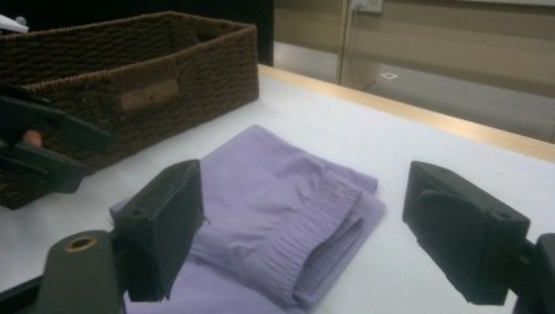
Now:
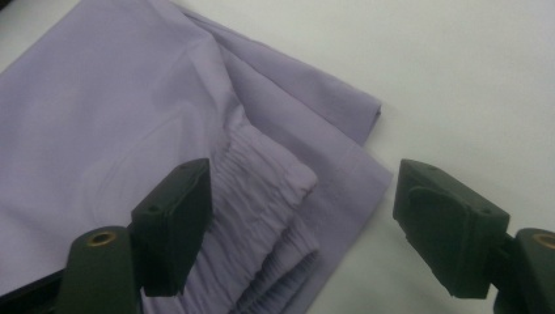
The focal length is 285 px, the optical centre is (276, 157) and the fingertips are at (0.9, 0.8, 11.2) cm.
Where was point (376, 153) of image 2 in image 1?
[378, 198]
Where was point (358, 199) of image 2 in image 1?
[372, 212]
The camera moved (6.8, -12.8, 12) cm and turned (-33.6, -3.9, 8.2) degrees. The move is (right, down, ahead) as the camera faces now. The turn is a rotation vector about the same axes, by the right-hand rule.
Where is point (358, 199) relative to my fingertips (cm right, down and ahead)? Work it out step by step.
In image 1: (372, 212)
Lens distortion: small
Without the rotation = (372, 212) rotated by (33.6, 3.9, -8.2) degrees = (398, 19)
Parallax in y = 19 - 199 = -180 px
Pixels from centre = 19 - 157 = -138 px
Depth = (focal length * move down - pixels from centre * move ahead) / parallax = (285 * (-12.8) - (-138) * 12) / (-180) = (-3648 - (-1656)) / (-180) = -1992 / (-180) = 11.1 cm
Right of the camera = (x - centre x) * depth / focal length = (358 - 276) * 11.1 / 285 = 3.2 cm
Down from the camera = (y - centre y) * depth / focal length = (199 - 157) * 11.1 / 285 = 1.6 cm
From the fingertips = (right, down, depth) - fingertips = (3.2, 1.6, 11.1) - (0.9, 0.8, 11.2) = (2.3, 0.8, -0.1) cm
Would the fingertips close on that exact spot? maybe
